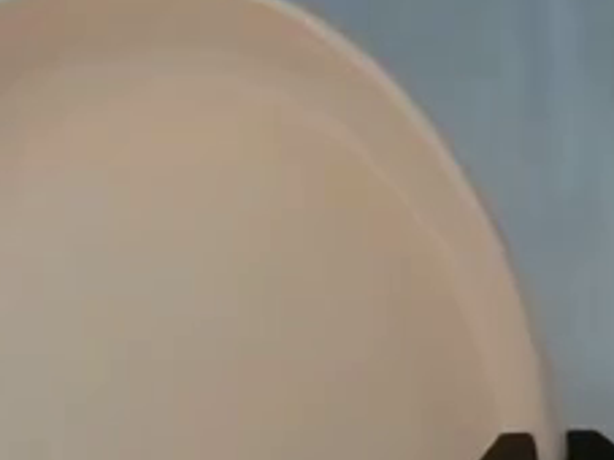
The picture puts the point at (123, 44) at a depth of 16 cm.
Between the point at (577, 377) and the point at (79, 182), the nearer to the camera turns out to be the point at (79, 182).
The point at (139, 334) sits 15 cm from the camera.
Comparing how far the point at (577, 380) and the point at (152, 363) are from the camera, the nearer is the point at (152, 363).
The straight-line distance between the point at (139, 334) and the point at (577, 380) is 12 cm.
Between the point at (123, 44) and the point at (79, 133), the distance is 2 cm.
